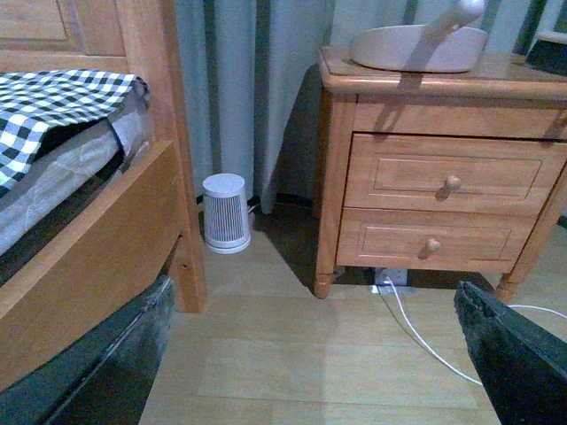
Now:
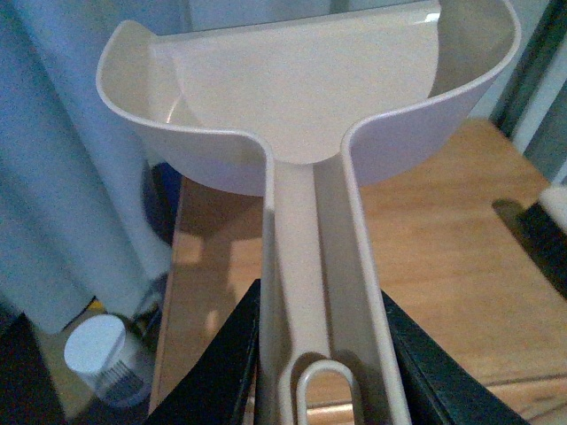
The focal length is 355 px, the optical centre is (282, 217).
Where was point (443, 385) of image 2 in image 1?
on the gripper
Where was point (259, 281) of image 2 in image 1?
on the gripper
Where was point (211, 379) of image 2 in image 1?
on the gripper
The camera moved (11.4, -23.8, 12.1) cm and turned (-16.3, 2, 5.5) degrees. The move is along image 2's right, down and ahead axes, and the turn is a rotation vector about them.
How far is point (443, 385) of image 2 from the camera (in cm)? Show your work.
Match in image 1: it moves with the camera, so can't triangulate
Depth by eye ≈ 6.4 cm
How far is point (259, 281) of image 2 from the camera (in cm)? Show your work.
Match in image 1: it moves with the camera, so can't triangulate
Depth by eye ≈ 9.5 cm
